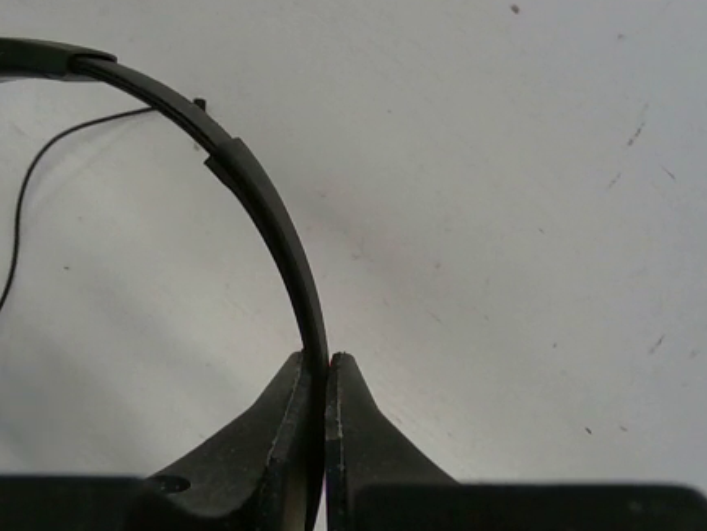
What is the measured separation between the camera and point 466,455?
0.345 meters

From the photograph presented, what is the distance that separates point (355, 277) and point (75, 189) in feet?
0.527

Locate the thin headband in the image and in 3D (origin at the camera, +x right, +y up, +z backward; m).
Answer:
[254, 191], at (-0.019, 0.014, -0.121)

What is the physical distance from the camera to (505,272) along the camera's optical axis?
374 mm

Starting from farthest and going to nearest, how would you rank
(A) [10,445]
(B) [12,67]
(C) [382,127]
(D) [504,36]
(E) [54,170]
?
(D) [504,36], (C) [382,127], (E) [54,170], (A) [10,445], (B) [12,67]

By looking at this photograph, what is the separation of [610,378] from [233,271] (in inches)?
8.85

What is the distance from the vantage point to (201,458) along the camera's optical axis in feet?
0.275

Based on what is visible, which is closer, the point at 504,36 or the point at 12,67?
the point at 12,67

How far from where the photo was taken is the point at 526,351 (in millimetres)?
365

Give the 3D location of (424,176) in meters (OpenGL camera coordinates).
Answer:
(0.042, 0.052, -0.381)

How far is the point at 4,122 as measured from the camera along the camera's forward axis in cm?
35.1

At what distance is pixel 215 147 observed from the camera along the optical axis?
0.391 feet

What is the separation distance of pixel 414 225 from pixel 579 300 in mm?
107

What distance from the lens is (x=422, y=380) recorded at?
35.2 centimetres

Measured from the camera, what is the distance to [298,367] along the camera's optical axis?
0.129m

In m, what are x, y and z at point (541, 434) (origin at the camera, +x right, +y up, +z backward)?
(0.106, -0.095, -0.354)

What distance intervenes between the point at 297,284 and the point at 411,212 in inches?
10.03

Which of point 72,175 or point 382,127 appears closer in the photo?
point 72,175
